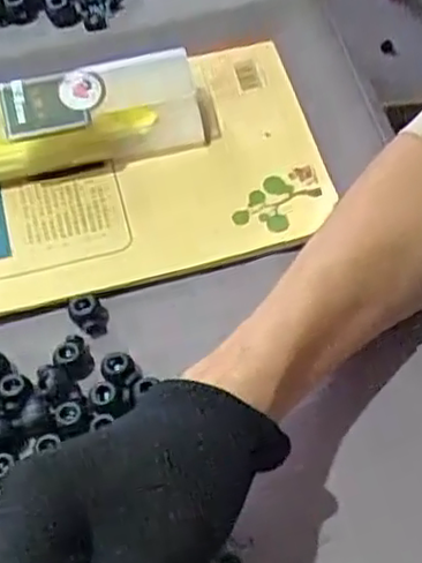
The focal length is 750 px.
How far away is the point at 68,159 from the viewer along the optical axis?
412 millimetres

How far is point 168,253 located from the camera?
38.7cm

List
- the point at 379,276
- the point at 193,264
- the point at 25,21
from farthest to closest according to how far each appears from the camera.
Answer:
the point at 25,21 > the point at 193,264 > the point at 379,276

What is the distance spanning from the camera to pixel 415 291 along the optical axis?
1.080 ft

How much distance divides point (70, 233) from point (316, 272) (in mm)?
147

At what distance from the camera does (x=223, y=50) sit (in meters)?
0.459

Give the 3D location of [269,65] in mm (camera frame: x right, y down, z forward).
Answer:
(35, -121, 452)

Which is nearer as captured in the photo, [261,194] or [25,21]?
[261,194]

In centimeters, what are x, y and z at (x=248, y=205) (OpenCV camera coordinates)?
(2.0, -3.8, 40.0)

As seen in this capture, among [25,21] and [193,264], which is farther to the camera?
[25,21]

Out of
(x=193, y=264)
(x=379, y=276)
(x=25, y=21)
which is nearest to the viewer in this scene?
(x=379, y=276)

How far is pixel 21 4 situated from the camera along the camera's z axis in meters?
0.472

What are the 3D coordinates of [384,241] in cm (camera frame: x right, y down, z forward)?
(7.5, -1.7, 32.4)

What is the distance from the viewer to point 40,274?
0.386 m

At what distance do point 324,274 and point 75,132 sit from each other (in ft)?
0.535

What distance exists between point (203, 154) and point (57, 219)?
8.6 cm

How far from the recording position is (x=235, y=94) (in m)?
0.444

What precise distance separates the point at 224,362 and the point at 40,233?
0.519ft

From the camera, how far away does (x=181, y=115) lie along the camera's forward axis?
42.6 cm

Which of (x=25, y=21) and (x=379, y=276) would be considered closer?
(x=379, y=276)

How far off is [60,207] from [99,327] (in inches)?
2.82

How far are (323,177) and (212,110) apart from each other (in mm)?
73

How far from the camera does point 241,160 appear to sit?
41.8cm
